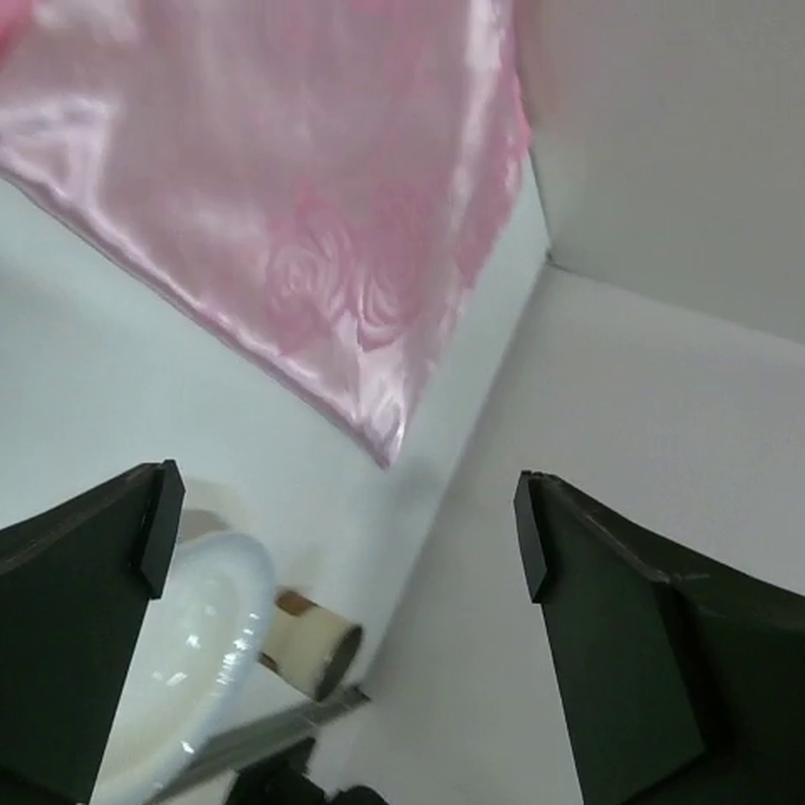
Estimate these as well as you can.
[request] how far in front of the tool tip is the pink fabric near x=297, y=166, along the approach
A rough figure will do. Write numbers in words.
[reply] twenty-nine centimetres
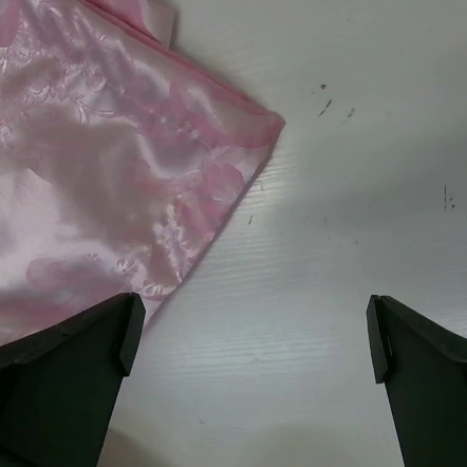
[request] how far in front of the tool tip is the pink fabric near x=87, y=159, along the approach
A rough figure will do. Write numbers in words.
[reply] fourteen centimetres
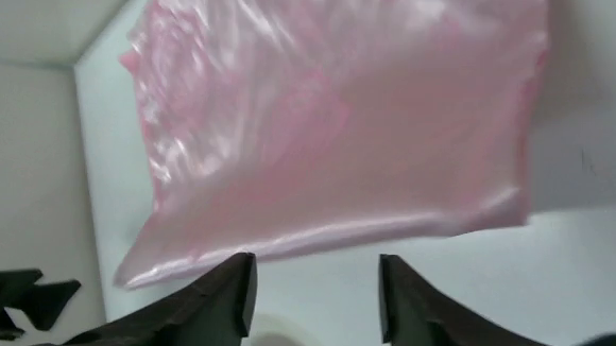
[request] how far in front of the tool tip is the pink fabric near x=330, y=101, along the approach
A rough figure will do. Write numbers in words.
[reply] twenty-three centimetres
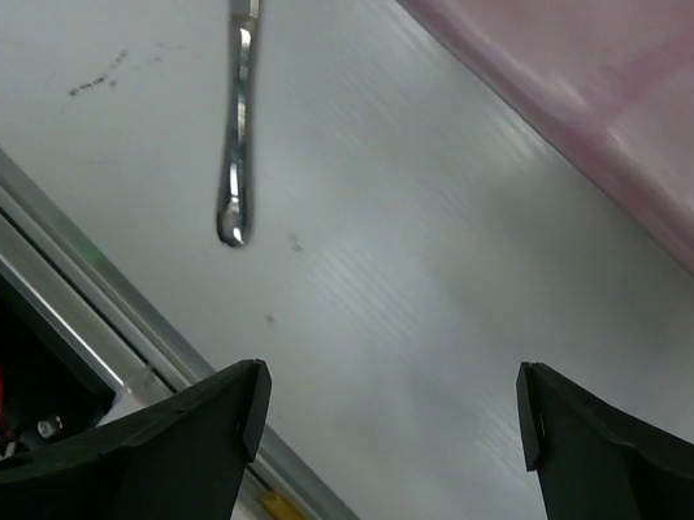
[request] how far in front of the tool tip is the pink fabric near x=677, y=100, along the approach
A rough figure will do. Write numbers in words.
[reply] eight centimetres
